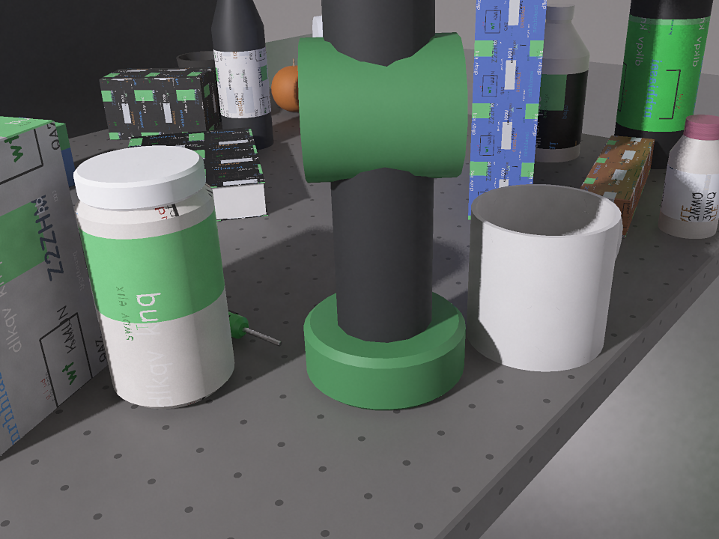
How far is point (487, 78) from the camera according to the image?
1.971 ft

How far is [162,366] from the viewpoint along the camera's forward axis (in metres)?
0.401

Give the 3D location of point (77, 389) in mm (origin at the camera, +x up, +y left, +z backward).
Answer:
(-72, 169, -438)

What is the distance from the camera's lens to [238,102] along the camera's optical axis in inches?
33.26

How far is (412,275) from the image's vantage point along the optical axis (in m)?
0.398

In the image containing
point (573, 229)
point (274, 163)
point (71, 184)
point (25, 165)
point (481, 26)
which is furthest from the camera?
point (274, 163)

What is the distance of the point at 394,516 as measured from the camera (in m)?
0.341

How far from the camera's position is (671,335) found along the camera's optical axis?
1.909 metres

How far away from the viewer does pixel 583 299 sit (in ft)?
1.391

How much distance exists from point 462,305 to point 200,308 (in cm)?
20.0

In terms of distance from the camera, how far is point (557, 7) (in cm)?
74.7

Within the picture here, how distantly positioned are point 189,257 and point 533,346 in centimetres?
20.7

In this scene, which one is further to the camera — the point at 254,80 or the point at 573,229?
the point at 254,80

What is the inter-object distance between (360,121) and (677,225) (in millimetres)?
373

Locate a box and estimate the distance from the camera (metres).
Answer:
(622,174), 0.655 metres

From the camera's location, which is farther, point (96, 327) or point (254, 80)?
point (254, 80)

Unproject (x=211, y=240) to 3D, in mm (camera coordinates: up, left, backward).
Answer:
(16, 80, -397)

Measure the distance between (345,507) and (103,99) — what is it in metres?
0.721
